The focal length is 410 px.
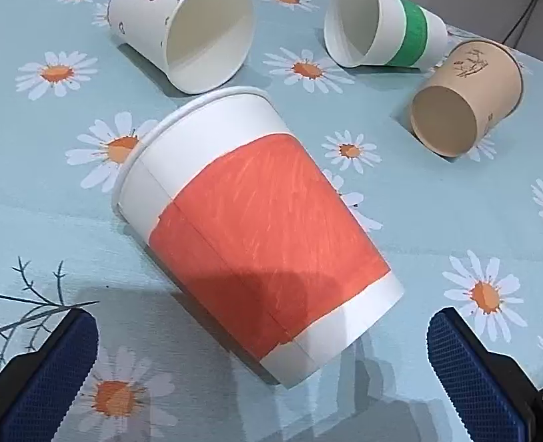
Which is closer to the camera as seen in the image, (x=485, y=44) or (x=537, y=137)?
(x=485, y=44)

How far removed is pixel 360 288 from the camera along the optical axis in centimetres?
11.7

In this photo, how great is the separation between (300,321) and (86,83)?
0.213 meters

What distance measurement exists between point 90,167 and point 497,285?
0.737 ft

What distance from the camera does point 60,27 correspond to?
0.280 metres

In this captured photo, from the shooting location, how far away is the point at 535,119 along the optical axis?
34.3 centimetres

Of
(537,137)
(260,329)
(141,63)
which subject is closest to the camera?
(260,329)

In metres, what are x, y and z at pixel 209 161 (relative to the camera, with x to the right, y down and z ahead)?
(-0.019, -0.018, 0.123)

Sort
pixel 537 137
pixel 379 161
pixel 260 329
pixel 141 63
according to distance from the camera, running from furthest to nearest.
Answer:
pixel 537 137 → pixel 141 63 → pixel 379 161 → pixel 260 329

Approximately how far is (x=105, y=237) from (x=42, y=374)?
0.101 meters

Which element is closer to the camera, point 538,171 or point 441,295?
point 441,295

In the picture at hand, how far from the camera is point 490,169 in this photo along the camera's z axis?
10.43 inches

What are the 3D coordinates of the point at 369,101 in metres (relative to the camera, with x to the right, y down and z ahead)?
(0.072, -0.086, 0.284)

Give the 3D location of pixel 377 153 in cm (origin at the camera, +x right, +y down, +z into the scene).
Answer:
(6.6, -4.1, 24.7)

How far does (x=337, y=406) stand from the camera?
14.6 cm

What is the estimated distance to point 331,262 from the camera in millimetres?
117

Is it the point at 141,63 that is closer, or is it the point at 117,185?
the point at 117,185

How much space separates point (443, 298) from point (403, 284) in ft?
0.075

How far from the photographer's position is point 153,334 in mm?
150

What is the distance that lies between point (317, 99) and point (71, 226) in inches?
7.08

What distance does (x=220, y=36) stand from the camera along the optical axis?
10.02 inches

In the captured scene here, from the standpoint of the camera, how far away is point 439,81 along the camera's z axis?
23.3 cm

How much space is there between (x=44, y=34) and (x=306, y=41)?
0.222 meters
